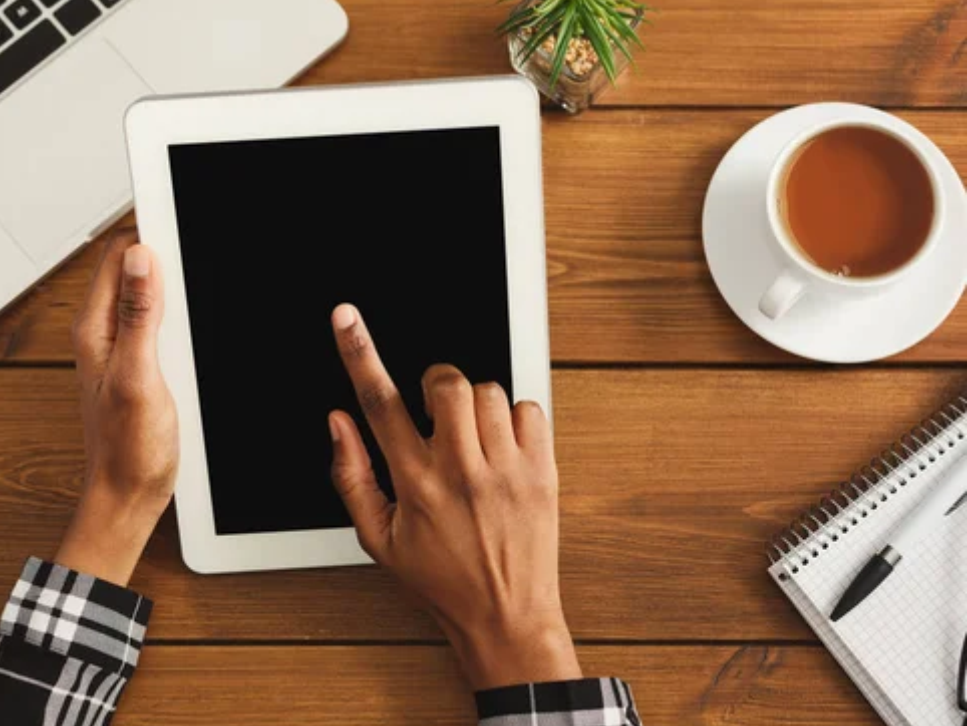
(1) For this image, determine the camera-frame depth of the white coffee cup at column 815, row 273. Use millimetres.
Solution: 792
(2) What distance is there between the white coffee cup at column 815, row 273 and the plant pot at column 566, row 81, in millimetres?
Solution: 158
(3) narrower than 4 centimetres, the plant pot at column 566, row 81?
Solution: No.
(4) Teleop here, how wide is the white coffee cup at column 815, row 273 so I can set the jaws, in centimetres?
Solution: 7.9
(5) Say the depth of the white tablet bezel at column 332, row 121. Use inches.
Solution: 31.5
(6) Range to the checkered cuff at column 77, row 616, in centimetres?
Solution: 82.1
